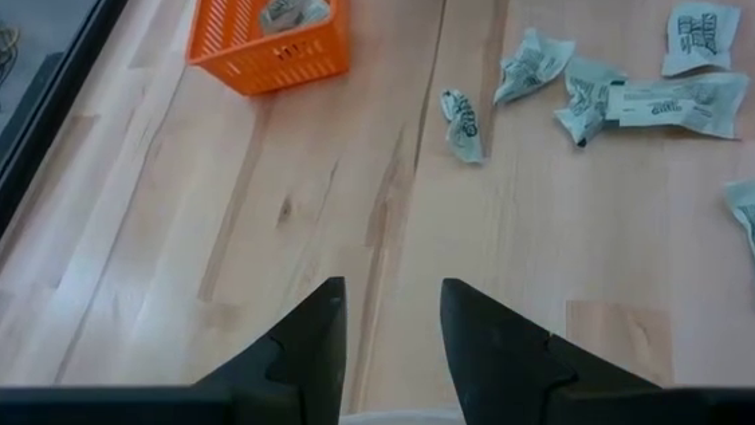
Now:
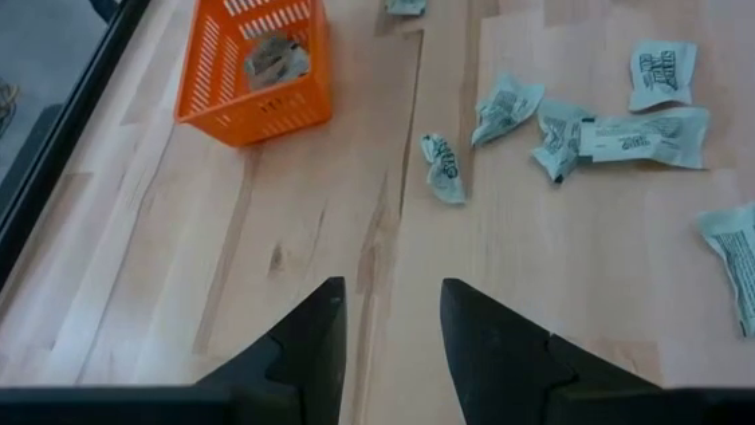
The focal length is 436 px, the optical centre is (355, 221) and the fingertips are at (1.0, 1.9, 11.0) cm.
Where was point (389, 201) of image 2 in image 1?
[404, 157]
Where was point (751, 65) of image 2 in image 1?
out of view
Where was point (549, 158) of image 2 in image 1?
[573, 121]
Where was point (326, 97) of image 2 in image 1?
[344, 47]
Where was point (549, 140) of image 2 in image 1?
[575, 101]
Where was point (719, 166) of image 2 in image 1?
[752, 136]
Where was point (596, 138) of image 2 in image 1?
[624, 102]
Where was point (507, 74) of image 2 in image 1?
[535, 31]
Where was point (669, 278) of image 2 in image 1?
[689, 248]
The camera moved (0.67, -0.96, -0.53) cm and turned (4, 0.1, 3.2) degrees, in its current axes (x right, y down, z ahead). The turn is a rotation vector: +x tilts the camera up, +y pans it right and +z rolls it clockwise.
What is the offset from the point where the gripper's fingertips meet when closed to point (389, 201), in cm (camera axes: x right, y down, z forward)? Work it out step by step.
In image 1: (404, 157)
Lens distortion: small
With the camera's turn undone = (404, 157) rotated by (-4, -0.1, -3.2) degrees = (400, 185)
Parallax in y = 185 - 201 = -16 px
Pixels from centre = 185 - 221 = -36 px
Depth = (focal length * move down - pixels from centre * move ahead) / parallax = (436 * (-0.96) - (-36) * (-0.53)) / (-16) = (-418.56 - 19.08) / (-16) = -437.64 / (-16) = 27.4 cm
Right of the camera = (x - centre x) * depth / focal length = (389 - 355) * 27.4 / 436 = 2.1 cm
Down from the camera = (y - centre y) * depth / focal length = (201 - 221) * 27.4 / 436 = -1.3 cm
Offset = (right, down, depth) - fingertips = (2.1, -1.3, 27.4) - (1.0, 1.9, 11.0) = (1.1, -3.2, 16.4) cm
Would the fingertips close on that exact spot? no
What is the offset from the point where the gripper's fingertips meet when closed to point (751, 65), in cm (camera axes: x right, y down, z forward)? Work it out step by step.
In image 1: out of view, so can't triangulate
Depth: about 24.0 cm
Right of the camera: about 22.1 cm
Down from the camera: about -8.7 cm
Offset = (right, down, depth) - fingertips = (22.1, -8.7, 24.0) - (1.0, 1.9, 11.0) = (21.1, -10.6, 13.0) cm
Would the fingertips close on that exact spot? no
